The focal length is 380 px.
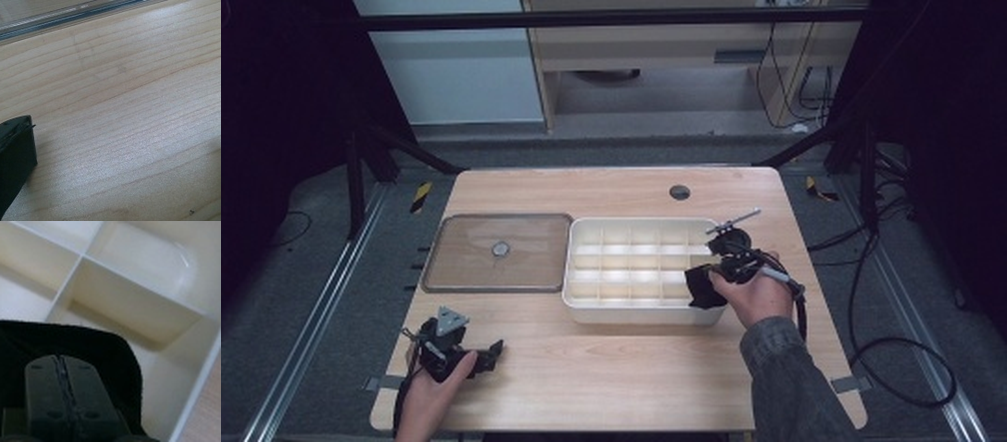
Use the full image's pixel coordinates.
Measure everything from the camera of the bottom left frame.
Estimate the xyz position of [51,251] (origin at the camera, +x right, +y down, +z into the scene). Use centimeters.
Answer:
(-2.8, -3.7, 17.7)

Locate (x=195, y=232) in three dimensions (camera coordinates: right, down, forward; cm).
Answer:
(4.3, -5.2, 22.1)

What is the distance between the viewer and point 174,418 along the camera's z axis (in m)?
0.130

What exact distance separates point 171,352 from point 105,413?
124mm

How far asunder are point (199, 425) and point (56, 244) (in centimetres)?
11.6

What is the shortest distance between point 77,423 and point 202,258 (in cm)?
16.8

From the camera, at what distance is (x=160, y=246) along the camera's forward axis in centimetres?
23.0

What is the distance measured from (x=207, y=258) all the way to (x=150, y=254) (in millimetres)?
30

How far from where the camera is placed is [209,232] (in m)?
0.215

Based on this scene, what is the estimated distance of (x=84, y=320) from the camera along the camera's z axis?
20.9cm

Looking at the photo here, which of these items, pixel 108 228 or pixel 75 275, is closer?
pixel 75 275

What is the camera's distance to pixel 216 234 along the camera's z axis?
8.34 inches

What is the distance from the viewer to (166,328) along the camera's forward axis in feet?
0.631

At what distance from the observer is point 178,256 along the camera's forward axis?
22.9 cm

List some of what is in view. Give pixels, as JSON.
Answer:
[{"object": "black fabric", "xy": [0, 387]}]

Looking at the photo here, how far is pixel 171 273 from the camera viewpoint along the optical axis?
226 mm

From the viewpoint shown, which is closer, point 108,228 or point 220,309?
point 220,309
